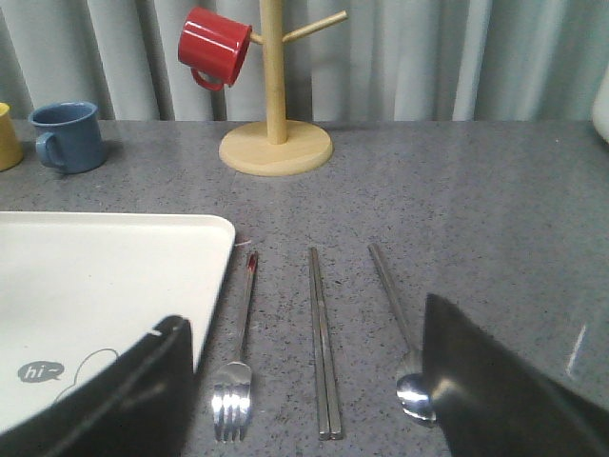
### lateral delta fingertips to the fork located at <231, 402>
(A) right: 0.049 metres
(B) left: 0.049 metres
(B) left: 0.049 metres

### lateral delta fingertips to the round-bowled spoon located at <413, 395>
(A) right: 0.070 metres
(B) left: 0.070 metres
(A) right: 0.070 metres

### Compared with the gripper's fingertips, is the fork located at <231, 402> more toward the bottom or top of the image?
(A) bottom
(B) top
(A) bottom

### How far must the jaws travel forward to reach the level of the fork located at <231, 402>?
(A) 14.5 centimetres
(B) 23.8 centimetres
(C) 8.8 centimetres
(A) 14.5 centimetres

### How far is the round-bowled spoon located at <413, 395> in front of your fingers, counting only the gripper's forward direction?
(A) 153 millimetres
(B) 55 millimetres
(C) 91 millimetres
(A) 153 millimetres

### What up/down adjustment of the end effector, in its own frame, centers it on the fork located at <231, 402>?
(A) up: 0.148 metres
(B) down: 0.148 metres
(B) down: 0.148 metres

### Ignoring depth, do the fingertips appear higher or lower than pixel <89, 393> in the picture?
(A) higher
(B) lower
(A) higher

